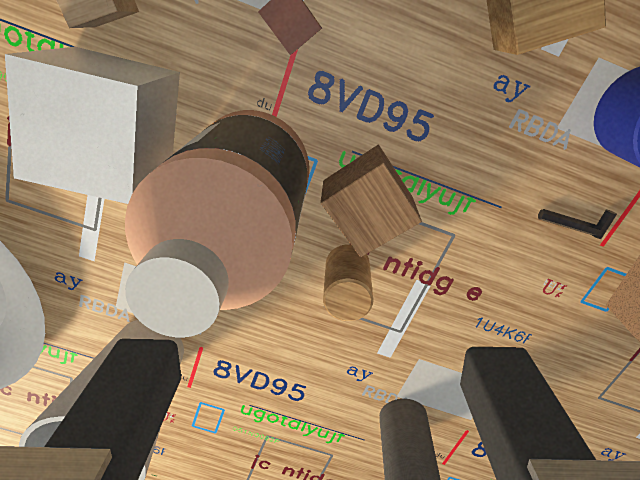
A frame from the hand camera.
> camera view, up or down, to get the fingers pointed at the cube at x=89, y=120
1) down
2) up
2
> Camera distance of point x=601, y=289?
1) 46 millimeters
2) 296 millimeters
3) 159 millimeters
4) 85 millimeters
2
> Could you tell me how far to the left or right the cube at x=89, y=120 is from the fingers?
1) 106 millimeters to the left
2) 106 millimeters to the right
1
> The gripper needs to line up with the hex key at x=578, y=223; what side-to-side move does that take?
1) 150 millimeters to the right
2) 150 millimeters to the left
1
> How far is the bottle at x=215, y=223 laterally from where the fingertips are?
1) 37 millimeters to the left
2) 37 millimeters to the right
1
